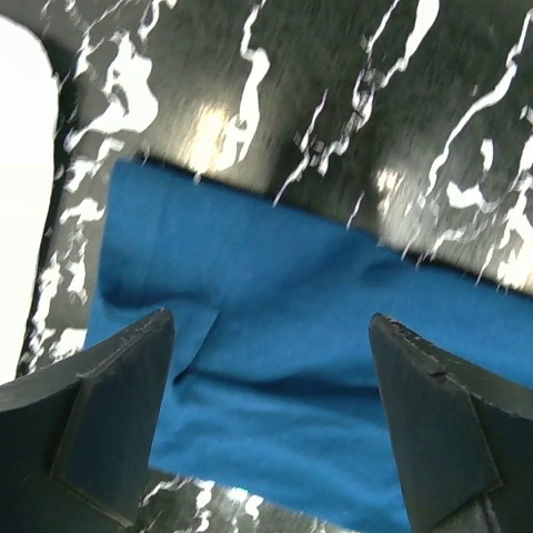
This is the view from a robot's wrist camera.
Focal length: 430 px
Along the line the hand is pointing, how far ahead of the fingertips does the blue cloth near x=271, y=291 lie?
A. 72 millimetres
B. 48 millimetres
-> B
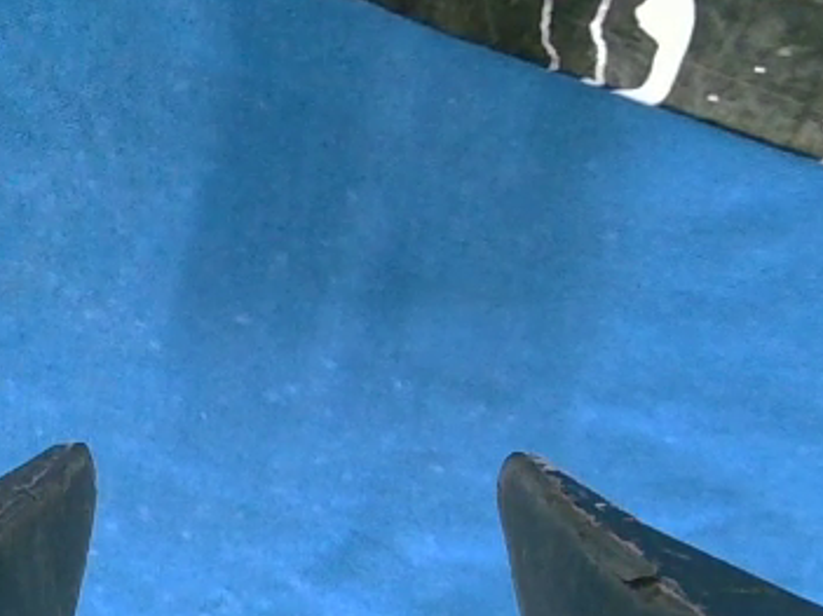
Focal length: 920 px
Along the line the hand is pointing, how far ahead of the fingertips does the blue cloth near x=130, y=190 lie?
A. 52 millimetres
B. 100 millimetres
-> A
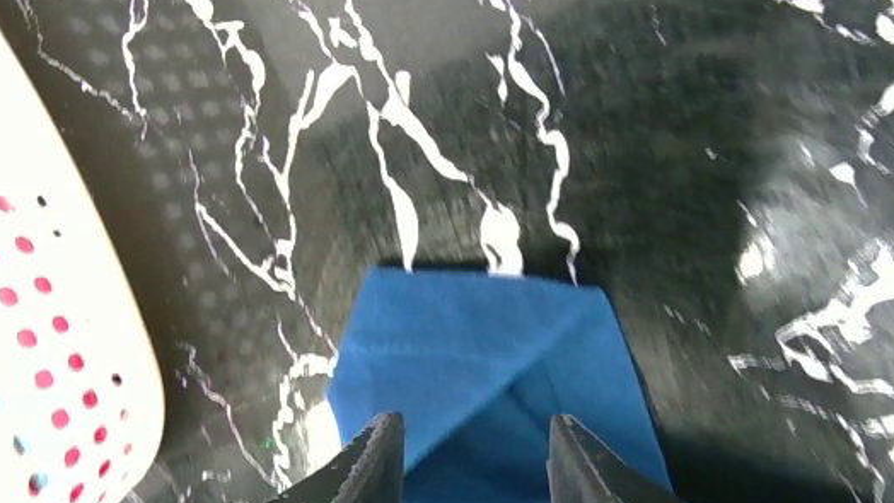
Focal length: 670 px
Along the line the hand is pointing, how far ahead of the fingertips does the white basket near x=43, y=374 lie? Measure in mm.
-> 24 millimetres
